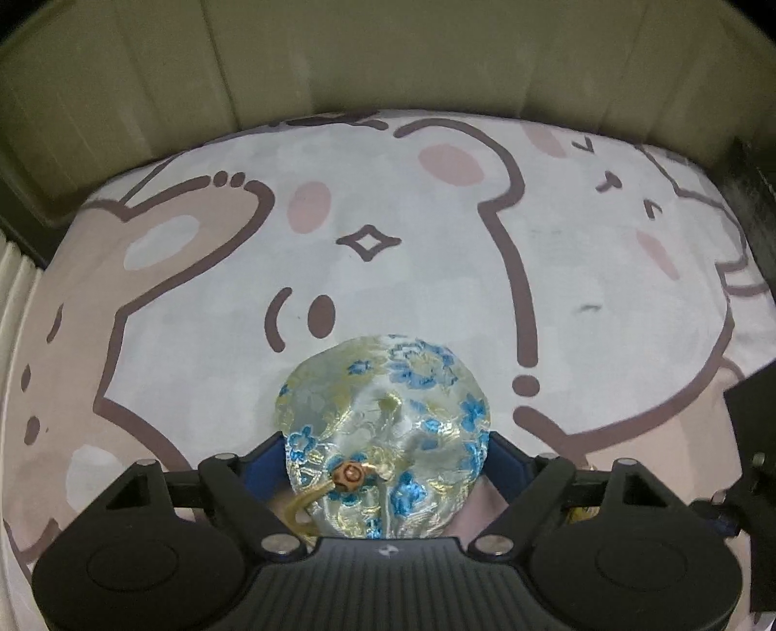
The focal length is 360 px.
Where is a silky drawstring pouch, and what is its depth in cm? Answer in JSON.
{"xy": [388, 427], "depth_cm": 11.3}
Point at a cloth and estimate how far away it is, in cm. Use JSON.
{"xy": [437, 243], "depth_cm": 21.1}
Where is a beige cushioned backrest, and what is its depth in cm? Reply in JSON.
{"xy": [388, 58], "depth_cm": 23.4}
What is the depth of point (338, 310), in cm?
19.2
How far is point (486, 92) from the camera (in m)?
0.273
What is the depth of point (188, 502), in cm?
8.3
